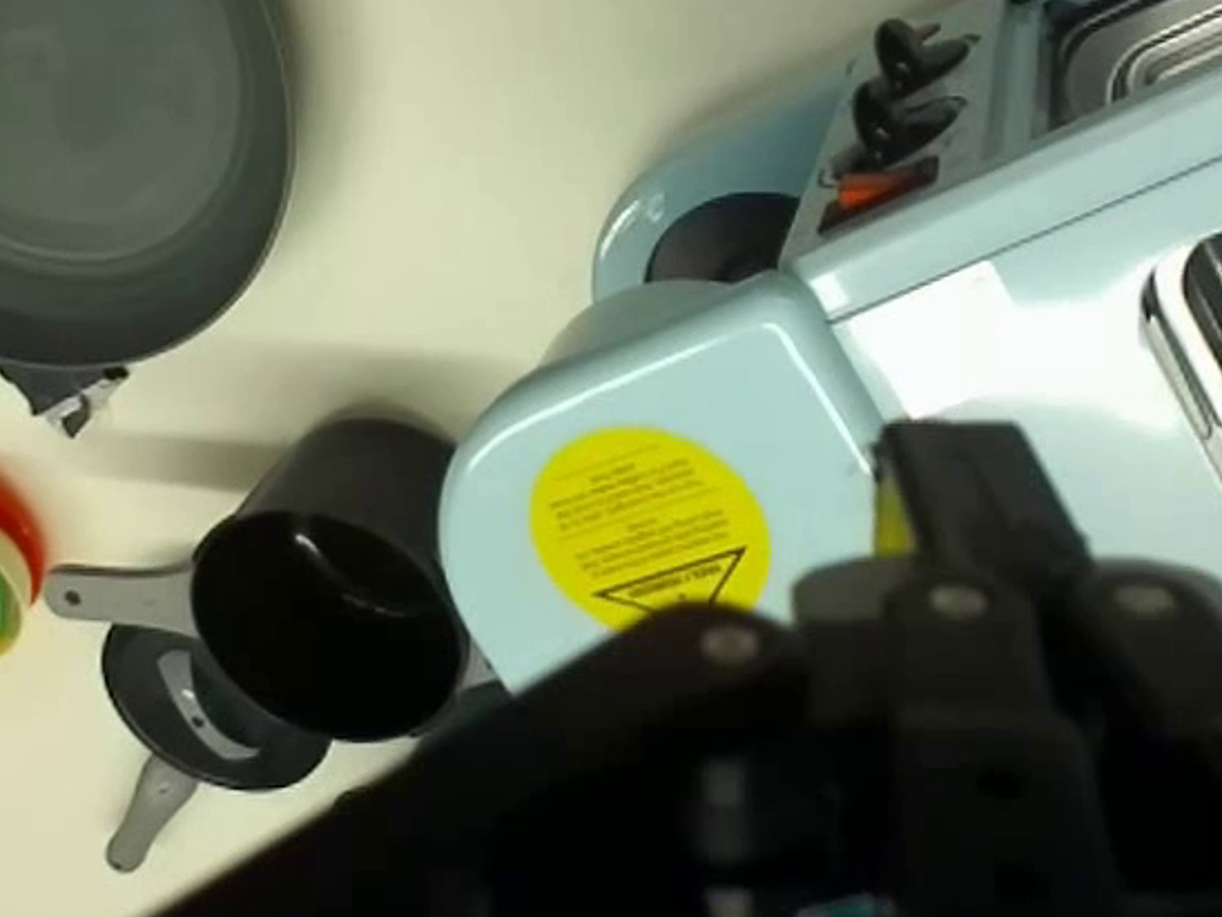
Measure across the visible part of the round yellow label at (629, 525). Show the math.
True size ≈ 6.2 cm
Endpoints: (534, 541), (757, 505)
Size in the image = √((757 − 534)² + (541 − 505)²) = 226 px
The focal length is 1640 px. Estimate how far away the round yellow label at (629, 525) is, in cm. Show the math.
Distance = focal length × true size / size in the image = 1640 × 6.2 / 226 = 45.0 cm
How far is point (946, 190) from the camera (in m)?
0.377
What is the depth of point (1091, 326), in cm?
37.7
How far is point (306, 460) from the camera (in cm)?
65.5
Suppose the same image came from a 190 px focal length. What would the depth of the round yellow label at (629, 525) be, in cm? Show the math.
Distance = focal length × true size / size in the image = 190 × 6.2 / 226 = 5.2 cm
